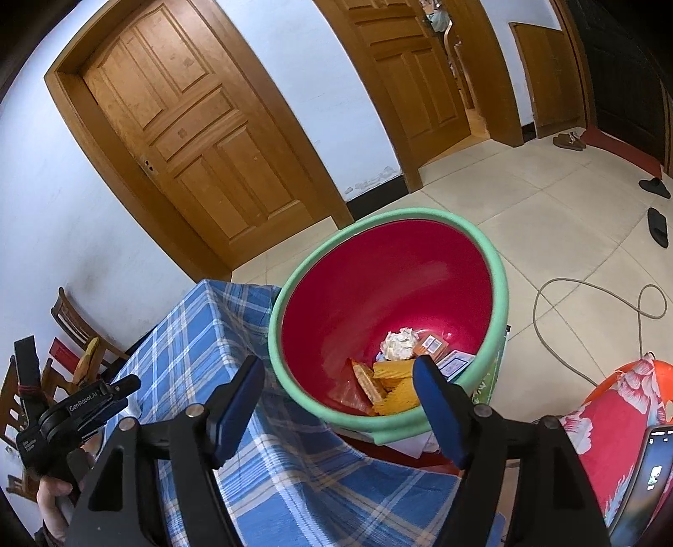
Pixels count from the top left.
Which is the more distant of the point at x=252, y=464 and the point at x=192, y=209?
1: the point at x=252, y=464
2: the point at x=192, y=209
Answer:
2: the point at x=192, y=209
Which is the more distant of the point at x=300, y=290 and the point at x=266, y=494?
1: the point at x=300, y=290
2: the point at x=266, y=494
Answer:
1: the point at x=300, y=290
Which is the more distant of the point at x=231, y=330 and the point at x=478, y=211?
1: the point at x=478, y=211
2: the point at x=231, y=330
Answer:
1: the point at x=478, y=211
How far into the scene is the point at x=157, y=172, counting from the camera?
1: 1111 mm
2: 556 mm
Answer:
1: 1111 mm
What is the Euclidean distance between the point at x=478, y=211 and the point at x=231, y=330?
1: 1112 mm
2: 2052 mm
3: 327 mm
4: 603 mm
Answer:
1: 1112 mm
